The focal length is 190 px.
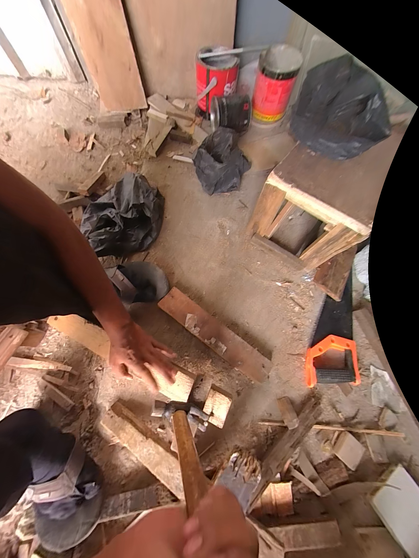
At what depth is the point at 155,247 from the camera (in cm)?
56.1

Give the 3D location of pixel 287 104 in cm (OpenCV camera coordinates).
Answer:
(31.4, -70.3, 74.7)

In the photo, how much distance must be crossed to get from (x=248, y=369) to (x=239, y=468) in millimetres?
168

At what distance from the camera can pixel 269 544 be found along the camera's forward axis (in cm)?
28.8

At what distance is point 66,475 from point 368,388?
669mm

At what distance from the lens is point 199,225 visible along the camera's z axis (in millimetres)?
595

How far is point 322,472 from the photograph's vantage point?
0.39 meters

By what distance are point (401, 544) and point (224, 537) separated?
485 mm

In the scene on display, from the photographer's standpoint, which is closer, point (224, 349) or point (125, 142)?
point (224, 349)

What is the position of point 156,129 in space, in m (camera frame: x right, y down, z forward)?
(-0.207, -0.583, 0.724)

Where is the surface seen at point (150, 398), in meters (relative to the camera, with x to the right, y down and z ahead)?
(-0.137, 0.276, 0.429)

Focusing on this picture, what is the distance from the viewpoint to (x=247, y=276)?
1.781 ft

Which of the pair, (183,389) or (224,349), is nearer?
(183,389)

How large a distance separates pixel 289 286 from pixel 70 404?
0.64 metres

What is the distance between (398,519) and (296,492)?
7.30 inches

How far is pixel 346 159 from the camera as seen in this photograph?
39.4 centimetres

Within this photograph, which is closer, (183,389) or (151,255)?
(183,389)

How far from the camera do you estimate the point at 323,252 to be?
455 mm

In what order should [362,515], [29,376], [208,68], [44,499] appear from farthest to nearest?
[208,68] > [29,376] > [362,515] > [44,499]

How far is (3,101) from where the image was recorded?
83.9cm

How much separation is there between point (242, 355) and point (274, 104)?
3.163 feet

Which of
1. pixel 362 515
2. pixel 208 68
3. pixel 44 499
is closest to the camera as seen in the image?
pixel 44 499

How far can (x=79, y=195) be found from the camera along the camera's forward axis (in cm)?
62.7
